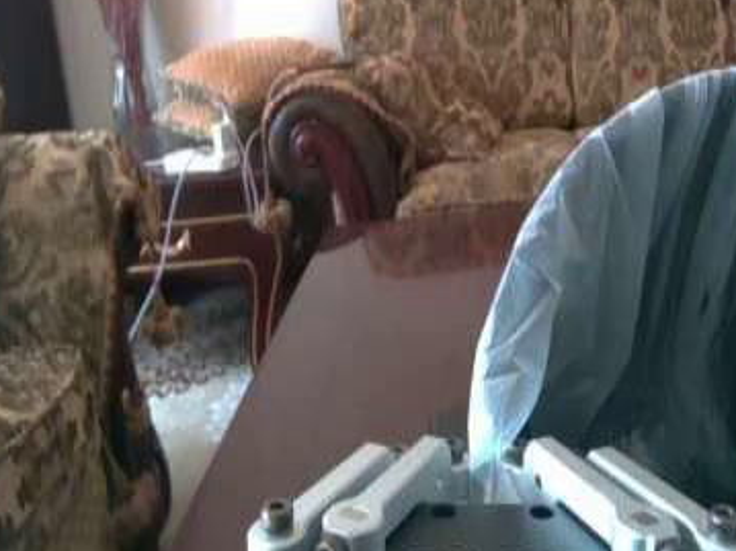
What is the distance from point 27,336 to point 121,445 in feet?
0.725

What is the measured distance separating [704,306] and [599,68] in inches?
78.21

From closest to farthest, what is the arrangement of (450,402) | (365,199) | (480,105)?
1. (450,402)
2. (365,199)
3. (480,105)

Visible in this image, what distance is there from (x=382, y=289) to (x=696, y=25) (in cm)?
157.0

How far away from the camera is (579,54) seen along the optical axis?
2.079m

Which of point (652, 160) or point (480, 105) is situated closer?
point (652, 160)

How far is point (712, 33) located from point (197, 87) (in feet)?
5.400

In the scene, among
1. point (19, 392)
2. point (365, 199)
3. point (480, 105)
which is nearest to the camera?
point (19, 392)

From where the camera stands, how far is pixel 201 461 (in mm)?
1699

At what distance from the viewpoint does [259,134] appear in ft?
5.718

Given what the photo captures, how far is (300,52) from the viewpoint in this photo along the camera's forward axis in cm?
220.4

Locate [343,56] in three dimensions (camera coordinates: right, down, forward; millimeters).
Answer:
(-80, -543, 2169)

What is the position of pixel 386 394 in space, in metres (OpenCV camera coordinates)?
(0.021, 0.095, 0.734)

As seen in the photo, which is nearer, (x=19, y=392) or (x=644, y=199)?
(x=644, y=199)

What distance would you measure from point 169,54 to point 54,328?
1594mm

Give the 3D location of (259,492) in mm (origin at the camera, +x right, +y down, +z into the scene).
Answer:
(-96, 145, 626)

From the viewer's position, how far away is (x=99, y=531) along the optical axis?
121.4cm

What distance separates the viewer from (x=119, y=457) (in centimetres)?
128.7

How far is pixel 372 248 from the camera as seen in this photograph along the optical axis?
1.159 metres

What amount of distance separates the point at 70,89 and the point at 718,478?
282.9 cm

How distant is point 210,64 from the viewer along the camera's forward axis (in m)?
2.148

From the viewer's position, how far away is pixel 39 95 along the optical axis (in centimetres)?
255.3

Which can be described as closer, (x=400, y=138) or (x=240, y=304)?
(x=400, y=138)
